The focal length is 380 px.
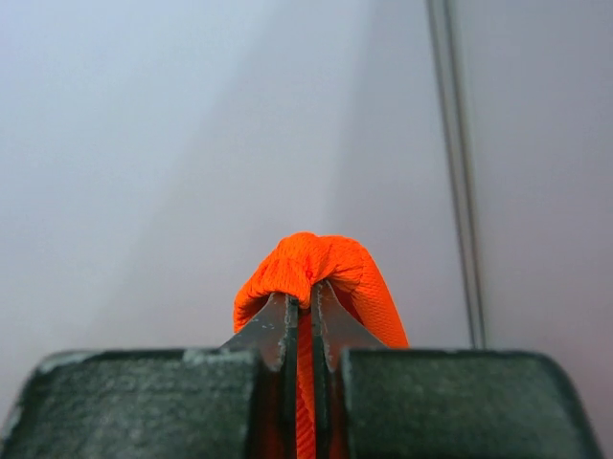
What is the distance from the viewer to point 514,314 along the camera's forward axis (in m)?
0.62

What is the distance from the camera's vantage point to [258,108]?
0.49 m

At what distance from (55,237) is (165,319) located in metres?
0.19

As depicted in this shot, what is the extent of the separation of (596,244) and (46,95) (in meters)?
0.64

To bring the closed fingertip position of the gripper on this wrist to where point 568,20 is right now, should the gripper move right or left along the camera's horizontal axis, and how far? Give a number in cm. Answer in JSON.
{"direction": "right", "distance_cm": 24.5}

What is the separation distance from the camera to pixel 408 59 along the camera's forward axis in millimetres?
523

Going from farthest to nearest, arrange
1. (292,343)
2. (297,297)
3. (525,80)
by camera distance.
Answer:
(525,80) > (297,297) > (292,343)

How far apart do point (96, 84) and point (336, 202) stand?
349 mm

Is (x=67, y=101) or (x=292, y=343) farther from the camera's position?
(x=67, y=101)

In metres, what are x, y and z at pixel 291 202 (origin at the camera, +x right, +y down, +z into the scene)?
(-0.028, -0.047, 0.561)

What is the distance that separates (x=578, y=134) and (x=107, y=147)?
535 mm

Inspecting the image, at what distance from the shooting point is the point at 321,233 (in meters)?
0.60

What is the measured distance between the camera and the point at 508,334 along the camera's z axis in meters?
0.67

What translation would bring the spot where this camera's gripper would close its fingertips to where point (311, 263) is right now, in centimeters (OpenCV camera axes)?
(0.2, -0.9, -2.2)

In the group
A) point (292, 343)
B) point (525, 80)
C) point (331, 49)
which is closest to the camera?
point (292, 343)

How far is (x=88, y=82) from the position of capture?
42.7 centimetres

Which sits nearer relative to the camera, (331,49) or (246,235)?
(331,49)

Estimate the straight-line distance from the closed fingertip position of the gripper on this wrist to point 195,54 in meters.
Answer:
0.40

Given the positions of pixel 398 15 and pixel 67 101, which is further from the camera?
pixel 398 15

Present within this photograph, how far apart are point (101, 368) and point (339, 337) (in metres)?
0.06

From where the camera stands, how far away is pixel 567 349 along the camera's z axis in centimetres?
53.0

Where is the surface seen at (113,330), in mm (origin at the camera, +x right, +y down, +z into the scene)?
(-297, 146, 561)

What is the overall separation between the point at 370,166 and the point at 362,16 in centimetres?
20.3

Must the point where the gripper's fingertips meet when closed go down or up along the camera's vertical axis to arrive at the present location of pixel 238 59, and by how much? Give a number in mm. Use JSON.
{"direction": "up", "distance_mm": 236}

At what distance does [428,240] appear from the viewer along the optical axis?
662mm

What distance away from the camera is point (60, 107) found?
429mm

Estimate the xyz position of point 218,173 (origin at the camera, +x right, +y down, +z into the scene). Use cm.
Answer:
(-12.5, -8.2, 51.3)
